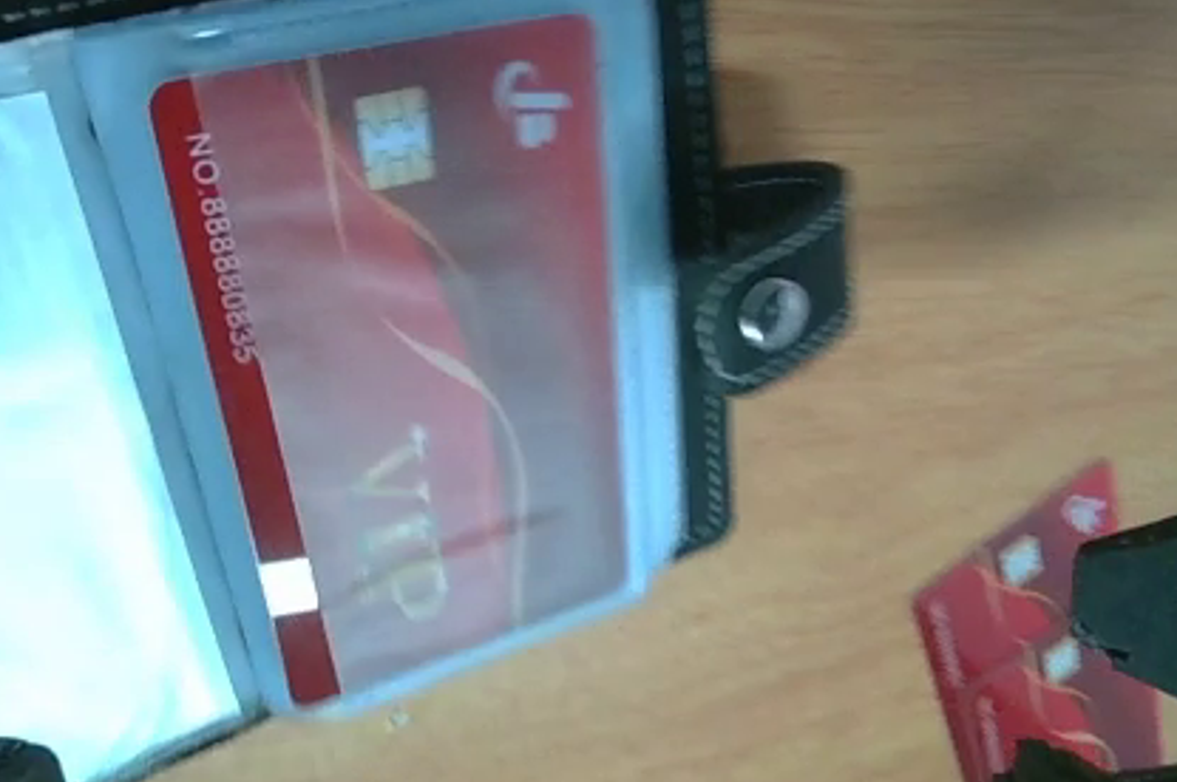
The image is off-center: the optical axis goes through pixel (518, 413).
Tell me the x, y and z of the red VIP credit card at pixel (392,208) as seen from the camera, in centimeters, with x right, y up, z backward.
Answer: (-1.5, 2.4, -13.2)
